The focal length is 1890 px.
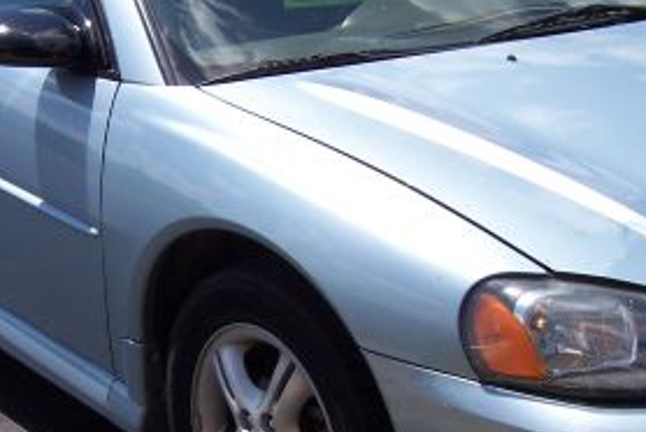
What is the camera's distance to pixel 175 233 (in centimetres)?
405

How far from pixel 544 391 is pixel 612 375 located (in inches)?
4.7

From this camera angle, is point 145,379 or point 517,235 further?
point 145,379

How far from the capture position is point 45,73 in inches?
179

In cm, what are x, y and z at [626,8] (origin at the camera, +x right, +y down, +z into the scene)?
(77, -53, 488)

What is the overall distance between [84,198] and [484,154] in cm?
104

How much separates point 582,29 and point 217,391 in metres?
1.32

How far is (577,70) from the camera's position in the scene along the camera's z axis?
4.29 m

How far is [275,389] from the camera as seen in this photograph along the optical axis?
153 inches

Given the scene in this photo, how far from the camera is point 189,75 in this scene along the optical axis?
13.9 feet

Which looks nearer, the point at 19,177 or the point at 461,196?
the point at 461,196

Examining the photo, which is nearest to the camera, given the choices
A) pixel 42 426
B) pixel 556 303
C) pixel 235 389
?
pixel 556 303

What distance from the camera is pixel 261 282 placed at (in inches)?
151

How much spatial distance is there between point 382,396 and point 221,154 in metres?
0.69

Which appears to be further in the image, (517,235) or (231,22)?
(231,22)

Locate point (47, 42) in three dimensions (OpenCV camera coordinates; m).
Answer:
(-0.63, -0.40, 4.34)

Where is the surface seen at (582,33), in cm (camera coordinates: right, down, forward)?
(62, -44, 462)

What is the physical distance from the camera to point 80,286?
4453 mm

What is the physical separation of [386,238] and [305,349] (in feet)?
1.09

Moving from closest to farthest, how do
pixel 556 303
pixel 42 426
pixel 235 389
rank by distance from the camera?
pixel 556 303 < pixel 235 389 < pixel 42 426

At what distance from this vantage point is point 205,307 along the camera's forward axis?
13.2ft

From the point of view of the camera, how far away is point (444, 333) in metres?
3.41

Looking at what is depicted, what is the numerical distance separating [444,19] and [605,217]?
48.6 inches
